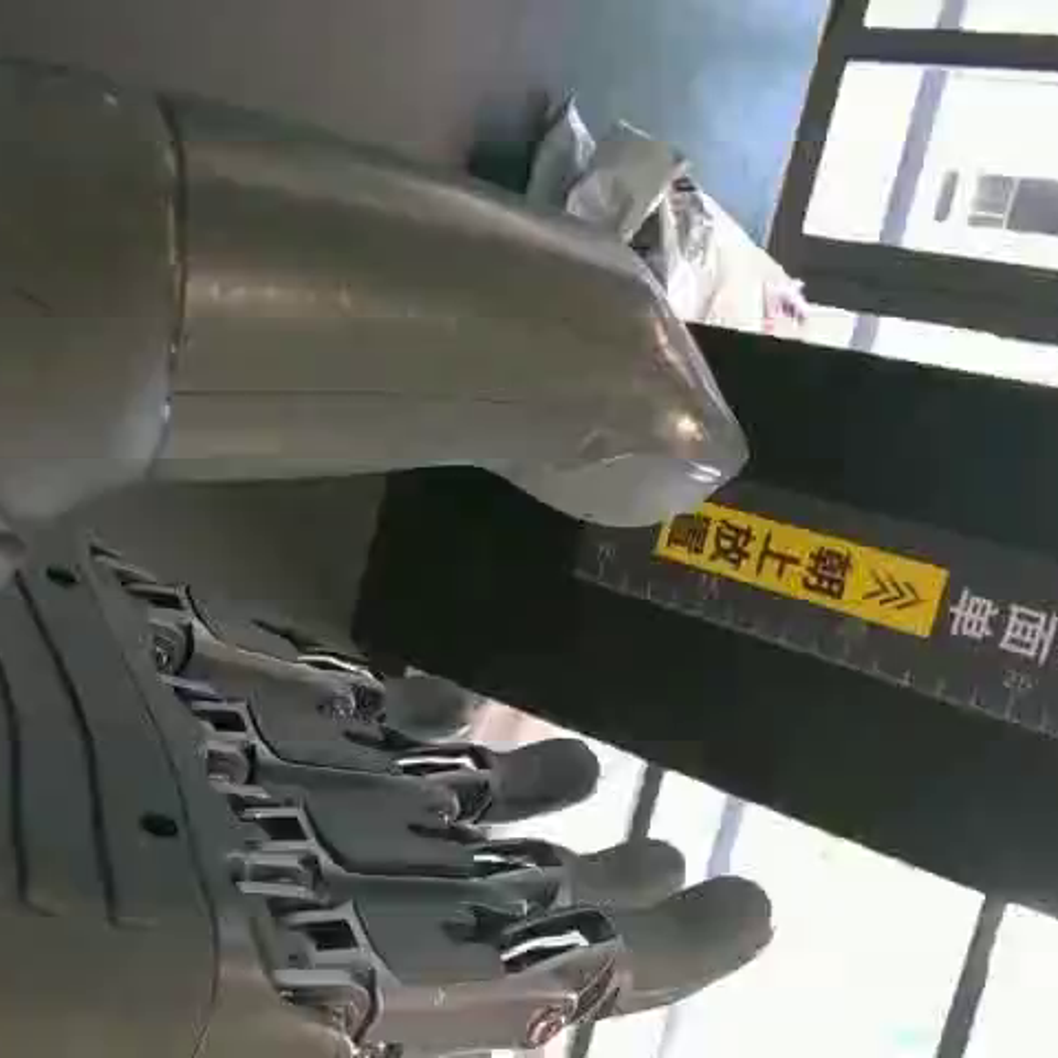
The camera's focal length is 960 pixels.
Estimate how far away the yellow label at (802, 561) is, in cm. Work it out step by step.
True size ≈ 2.3 cm
Opposite edges: (792, 598), (812, 530)
Size in the image = √((812 − 792)² + (598 − 530)²) = 71 px
Distance from the camera = focal length × true size / size in the image = 960 × 2.3 / 71 = 31.1 cm
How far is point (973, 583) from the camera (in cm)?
28.8
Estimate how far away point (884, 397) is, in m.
0.306
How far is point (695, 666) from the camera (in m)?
0.336
